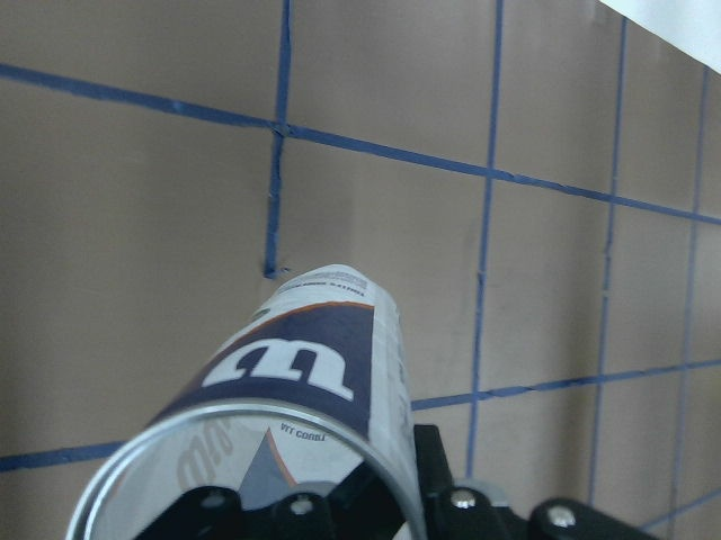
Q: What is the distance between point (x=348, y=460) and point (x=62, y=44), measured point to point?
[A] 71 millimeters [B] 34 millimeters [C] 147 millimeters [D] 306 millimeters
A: [D] 306 millimeters
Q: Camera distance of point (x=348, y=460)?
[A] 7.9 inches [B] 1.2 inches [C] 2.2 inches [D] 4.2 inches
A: [A] 7.9 inches
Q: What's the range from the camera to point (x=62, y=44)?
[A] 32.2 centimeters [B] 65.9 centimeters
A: [A] 32.2 centimeters
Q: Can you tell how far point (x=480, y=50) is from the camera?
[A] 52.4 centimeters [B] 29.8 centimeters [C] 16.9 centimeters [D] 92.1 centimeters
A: [A] 52.4 centimeters
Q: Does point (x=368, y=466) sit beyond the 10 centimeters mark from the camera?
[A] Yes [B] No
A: [A] Yes
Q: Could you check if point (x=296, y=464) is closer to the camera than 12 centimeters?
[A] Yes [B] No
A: [B] No
